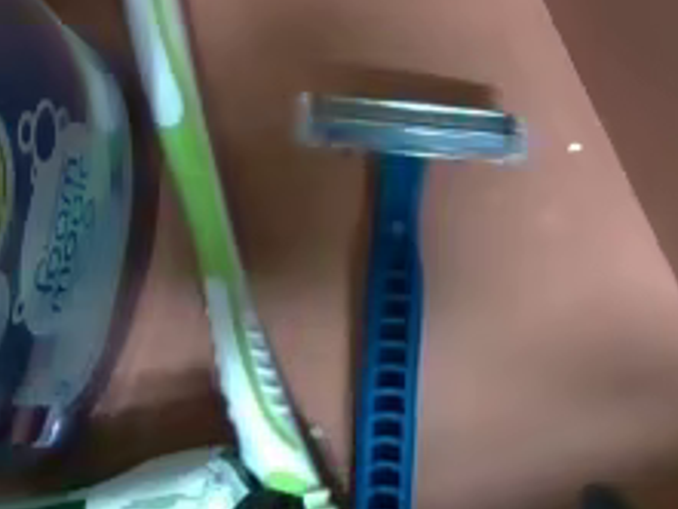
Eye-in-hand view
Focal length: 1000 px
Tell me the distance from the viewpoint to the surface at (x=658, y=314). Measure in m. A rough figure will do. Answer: 0.20
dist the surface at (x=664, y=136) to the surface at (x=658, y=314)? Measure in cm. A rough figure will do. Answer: 4
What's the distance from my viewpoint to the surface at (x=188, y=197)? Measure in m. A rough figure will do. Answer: 0.20
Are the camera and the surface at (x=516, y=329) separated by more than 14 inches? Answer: No.
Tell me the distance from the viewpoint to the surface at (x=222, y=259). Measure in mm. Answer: 195
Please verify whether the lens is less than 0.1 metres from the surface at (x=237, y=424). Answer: No.
